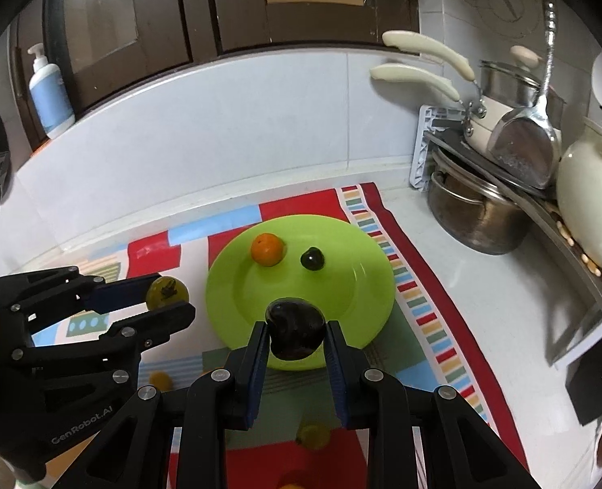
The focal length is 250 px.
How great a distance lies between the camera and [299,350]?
0.338 ft

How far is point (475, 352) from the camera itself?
207 mm

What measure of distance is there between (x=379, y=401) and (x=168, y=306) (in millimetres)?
117

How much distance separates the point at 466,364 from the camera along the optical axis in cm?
20.0

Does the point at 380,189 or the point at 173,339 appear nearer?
the point at 173,339

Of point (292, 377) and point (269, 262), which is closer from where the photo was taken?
point (292, 377)

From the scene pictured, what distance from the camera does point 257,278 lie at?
30.2 centimetres

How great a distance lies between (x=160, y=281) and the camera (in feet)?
0.461

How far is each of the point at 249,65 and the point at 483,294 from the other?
0.429 metres

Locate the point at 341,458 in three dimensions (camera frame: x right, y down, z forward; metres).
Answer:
(0.037, 0.184, 0.153)

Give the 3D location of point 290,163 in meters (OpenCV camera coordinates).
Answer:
(-0.016, -0.128, 0.378)

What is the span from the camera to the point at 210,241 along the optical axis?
1.194 feet

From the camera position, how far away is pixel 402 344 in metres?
0.229

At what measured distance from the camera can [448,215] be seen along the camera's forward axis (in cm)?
32.7

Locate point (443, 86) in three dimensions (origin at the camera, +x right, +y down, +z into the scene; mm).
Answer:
(193, -218, 247)

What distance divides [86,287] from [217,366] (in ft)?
0.533

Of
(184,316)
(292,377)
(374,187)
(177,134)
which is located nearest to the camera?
(184,316)

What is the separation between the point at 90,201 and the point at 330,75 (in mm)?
429

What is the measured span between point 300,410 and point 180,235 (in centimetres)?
31.0

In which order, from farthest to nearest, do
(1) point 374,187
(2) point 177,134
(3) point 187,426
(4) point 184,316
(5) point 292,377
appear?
(1) point 374,187
(2) point 177,134
(5) point 292,377
(4) point 184,316
(3) point 187,426

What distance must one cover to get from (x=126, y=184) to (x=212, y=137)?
0.160 m

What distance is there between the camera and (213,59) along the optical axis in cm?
28.5

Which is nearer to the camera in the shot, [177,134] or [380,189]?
[177,134]
